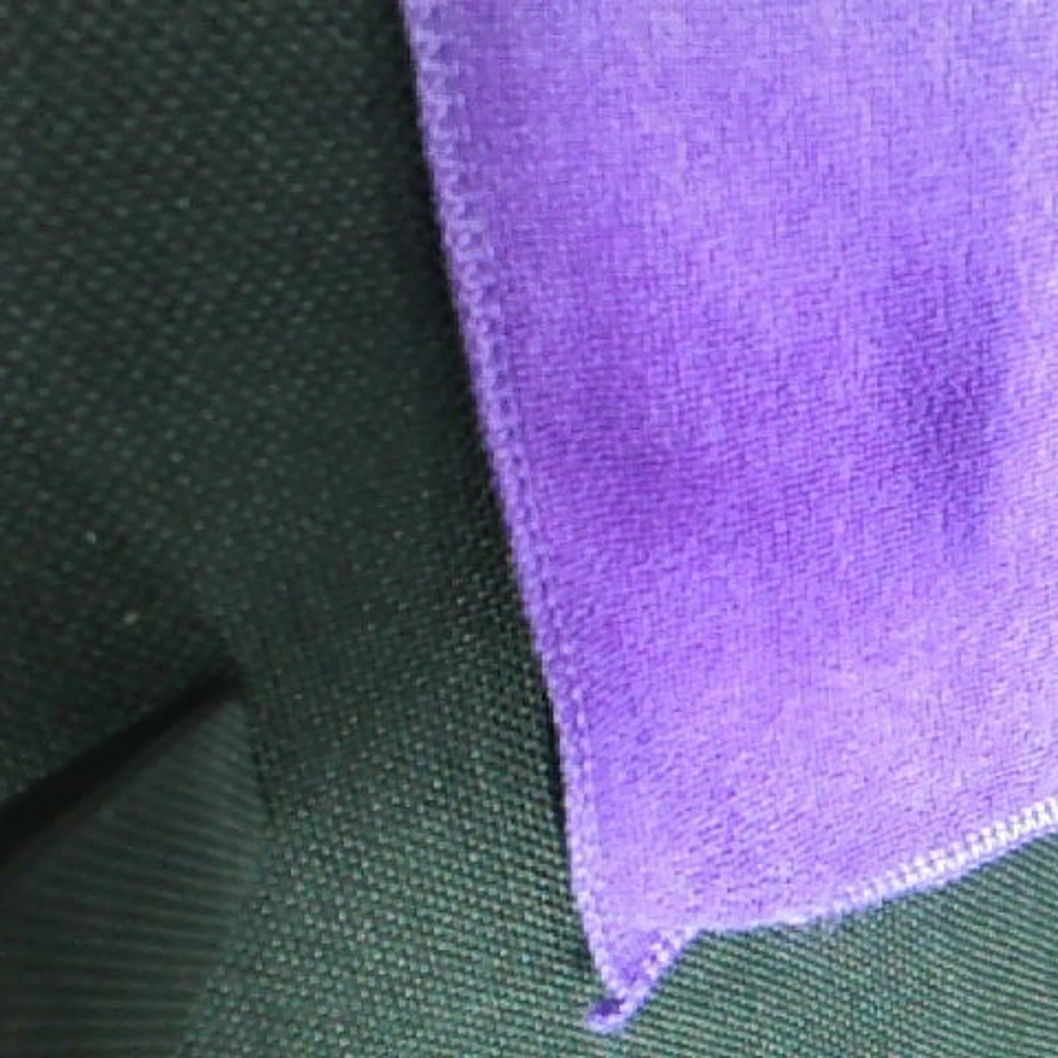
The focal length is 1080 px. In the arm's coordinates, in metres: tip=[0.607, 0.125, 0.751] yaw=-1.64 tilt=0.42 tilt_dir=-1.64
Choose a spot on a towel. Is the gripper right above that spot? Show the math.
Towel: at (935, 351)
Going straight down, the gripper lands at: (629, 689)
Gap right in the image ≈ 0.041 m
Gap up in the image ≈ 0.039 m
Image right, in the arm's axes = (cos(yaw), sin(yaw)) = (cos(-1.64), sin(-1.64)) = (-0.069, -0.998)
Image up, in the arm's axes = (-sin(yaw), cos(yaw)) = (0.998, -0.069)
Move = gap right × image right + gap up × image up = 0.041 × (-0.069, -0.998) + 0.039 × (0.998, -0.069) = (0.036, -0.044) m
New position = tip + move = (0.607, 0.125) + (0.036, -0.044) = (0.643, 0.081) m
Distance to move = √(0.036² + (-0.044)²) = 0.057 m
Lined up (within 0.02 m)? 0.057 ≥ 0.02, so no
